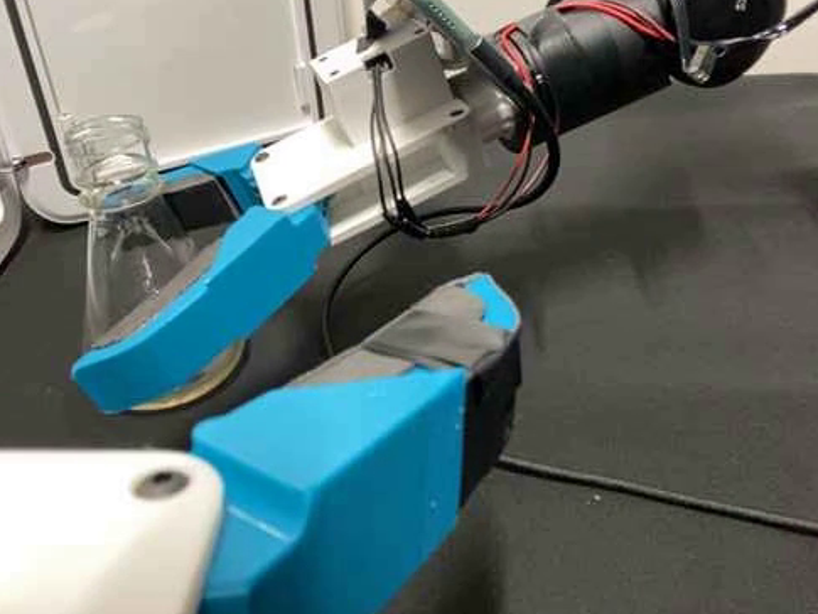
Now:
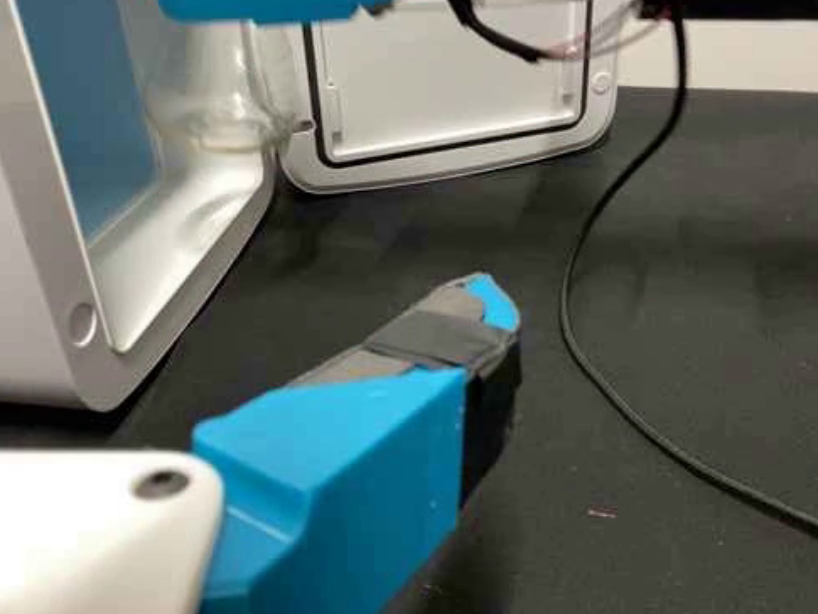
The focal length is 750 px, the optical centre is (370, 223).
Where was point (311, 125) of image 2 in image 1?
[50, 156]
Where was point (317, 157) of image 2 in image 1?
[62, 187]
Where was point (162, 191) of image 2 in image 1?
out of view
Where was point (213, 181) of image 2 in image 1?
out of view
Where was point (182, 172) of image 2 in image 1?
out of view
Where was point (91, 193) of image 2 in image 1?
out of view
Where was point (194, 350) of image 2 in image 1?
out of view
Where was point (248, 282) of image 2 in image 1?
out of view
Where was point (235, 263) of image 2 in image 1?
out of view
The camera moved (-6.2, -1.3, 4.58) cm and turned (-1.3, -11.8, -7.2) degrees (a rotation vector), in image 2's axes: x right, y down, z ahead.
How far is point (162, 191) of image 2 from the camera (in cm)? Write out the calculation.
Match in image 1: out of view, so can't triangulate
Depth ~ 51.7 cm
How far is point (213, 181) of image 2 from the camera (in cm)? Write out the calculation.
Match in image 1: out of view, so can't triangulate
Depth ~ 52.3 cm
